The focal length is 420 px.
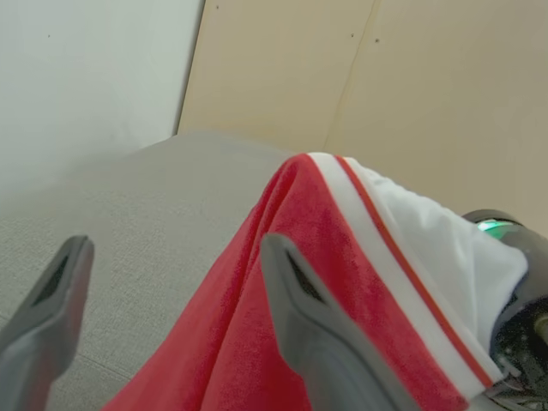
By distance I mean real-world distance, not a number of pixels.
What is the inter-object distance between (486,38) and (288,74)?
561 mm

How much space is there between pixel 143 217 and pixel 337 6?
3.570 ft

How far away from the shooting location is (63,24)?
852 mm

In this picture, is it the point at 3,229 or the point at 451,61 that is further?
the point at 451,61

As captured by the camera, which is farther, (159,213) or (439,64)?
(439,64)

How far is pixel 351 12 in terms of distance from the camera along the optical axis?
136.1cm

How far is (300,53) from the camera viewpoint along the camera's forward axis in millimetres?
1474

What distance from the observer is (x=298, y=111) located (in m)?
1.548

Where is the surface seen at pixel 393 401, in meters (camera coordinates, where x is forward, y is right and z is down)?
(0.070, 0.018, 0.030)

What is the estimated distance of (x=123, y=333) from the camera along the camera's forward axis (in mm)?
401

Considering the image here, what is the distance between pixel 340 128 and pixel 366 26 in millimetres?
337

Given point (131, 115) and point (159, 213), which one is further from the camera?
point (131, 115)

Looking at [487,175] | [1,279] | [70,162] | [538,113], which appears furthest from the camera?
[487,175]

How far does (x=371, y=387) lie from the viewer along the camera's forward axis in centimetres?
7.2

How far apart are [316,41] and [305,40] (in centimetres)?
4.0

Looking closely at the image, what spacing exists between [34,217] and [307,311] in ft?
1.818

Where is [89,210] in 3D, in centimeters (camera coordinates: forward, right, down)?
(58.2, -27.1, 0.8)

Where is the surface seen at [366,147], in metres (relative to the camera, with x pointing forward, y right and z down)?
(1.598, 0.314, -0.203)

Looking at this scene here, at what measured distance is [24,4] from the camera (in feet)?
2.366

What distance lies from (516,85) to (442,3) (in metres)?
0.299

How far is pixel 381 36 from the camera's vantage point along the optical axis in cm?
136.8

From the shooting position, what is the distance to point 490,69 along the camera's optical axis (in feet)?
4.318

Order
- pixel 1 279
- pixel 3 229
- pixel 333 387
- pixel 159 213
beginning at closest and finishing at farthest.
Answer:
pixel 333 387 < pixel 1 279 < pixel 3 229 < pixel 159 213
